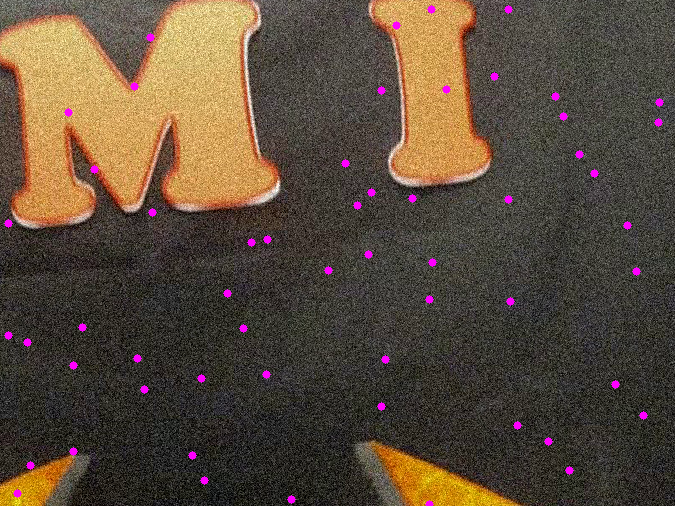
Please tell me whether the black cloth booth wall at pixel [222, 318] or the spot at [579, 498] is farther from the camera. spot at [579, 498]
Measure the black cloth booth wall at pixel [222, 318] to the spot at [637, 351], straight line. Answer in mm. 777
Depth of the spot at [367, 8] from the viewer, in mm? 730
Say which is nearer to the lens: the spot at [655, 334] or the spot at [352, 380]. spot at [352, 380]
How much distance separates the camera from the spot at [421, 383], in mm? 838
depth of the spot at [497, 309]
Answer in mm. 845
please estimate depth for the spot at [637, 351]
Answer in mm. 940
